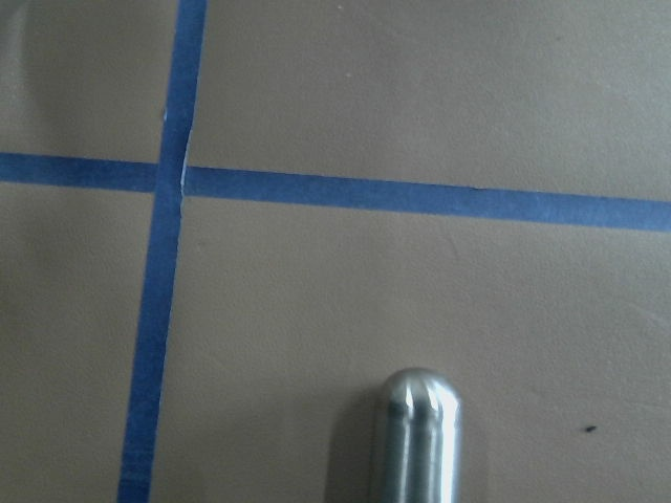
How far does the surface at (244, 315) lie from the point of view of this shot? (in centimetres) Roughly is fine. 15cm
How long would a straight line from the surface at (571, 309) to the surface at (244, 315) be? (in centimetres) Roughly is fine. 10cm
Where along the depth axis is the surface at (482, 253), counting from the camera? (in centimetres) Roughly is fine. 15cm
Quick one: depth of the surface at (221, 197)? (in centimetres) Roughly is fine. 16cm
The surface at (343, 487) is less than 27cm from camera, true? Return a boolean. True
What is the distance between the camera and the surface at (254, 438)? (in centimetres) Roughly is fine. 15cm
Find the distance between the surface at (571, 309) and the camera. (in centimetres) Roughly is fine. 15cm
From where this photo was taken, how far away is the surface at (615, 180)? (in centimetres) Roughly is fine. 16cm
